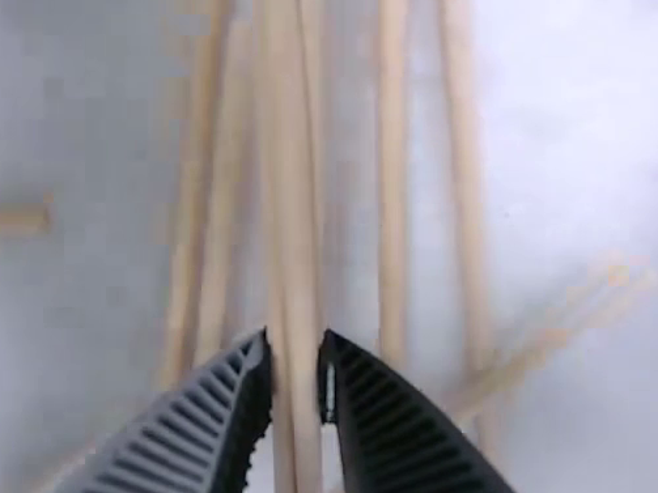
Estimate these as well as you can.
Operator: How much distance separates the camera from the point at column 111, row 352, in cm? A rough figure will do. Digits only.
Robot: 15
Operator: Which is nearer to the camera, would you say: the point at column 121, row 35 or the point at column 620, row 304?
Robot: point at column 121, row 35
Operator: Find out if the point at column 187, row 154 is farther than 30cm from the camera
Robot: No.
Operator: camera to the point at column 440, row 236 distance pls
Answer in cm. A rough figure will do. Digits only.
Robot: 14
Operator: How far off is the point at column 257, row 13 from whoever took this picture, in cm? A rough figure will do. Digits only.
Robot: 11
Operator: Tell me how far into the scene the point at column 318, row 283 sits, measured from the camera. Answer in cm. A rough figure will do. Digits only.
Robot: 13
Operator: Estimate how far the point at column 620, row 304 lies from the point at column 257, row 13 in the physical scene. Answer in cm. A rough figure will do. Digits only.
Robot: 11
